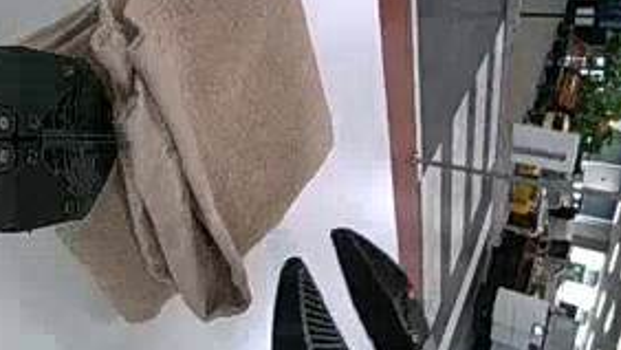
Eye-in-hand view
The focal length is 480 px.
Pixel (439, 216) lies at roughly 4.83 metres from the camera.
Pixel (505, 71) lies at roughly 6.60 metres from the camera.
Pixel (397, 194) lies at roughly 3.51 metres from the camera.
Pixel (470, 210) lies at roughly 6.33 metres from the camera.
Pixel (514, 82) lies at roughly 7.37 metres from the camera.
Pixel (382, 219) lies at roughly 0.69 metres from the camera.
